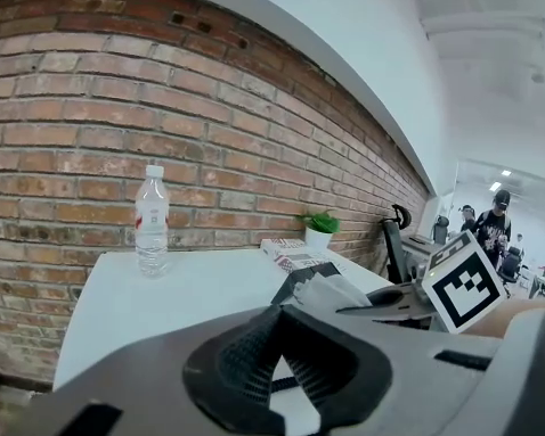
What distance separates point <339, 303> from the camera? Roughly 21.3 cm.
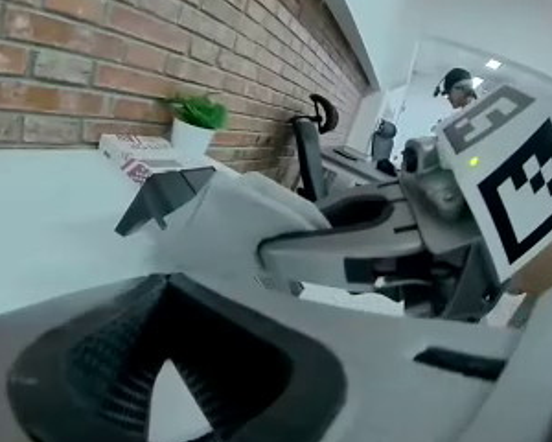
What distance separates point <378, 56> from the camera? Roughly 188.7 cm.
